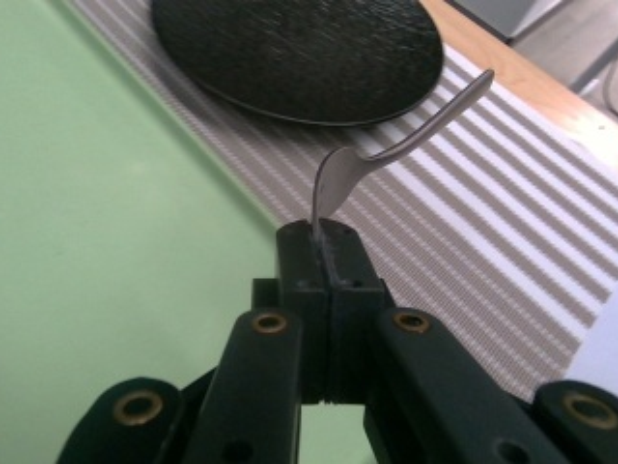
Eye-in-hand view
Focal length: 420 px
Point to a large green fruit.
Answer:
I can't answer that: there isn't a large green fruit in the photo.
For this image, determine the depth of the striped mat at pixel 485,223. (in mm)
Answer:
Approximately 265 millimetres.
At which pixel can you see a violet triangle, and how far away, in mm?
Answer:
I don't see a violet triangle.
